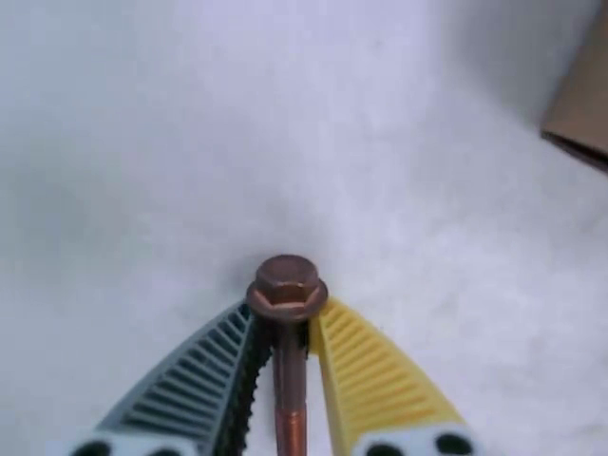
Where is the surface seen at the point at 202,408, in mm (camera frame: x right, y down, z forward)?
(-20, 35, 84)

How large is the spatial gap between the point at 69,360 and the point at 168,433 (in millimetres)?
104

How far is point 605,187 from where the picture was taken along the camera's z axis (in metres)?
0.133

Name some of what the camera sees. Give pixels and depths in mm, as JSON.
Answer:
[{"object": "copper bolt", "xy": [287, 286], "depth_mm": 114}]

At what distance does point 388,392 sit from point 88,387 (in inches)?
5.00

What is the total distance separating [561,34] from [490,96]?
25 millimetres

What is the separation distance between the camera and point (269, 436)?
0.541 feet

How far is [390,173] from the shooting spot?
0.134 meters

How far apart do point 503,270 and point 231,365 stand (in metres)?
0.096

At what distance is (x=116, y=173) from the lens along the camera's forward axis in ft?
0.449

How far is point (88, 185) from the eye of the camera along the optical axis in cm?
13.8

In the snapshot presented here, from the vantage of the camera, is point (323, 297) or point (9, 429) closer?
point (323, 297)

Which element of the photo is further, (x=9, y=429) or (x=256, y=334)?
(x=9, y=429)

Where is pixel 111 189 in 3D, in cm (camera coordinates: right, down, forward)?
(-6.2, -1.3, 13.9)

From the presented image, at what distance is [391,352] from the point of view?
0.098 meters

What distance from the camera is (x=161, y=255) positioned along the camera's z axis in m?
0.145

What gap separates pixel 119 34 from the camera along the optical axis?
0.124m
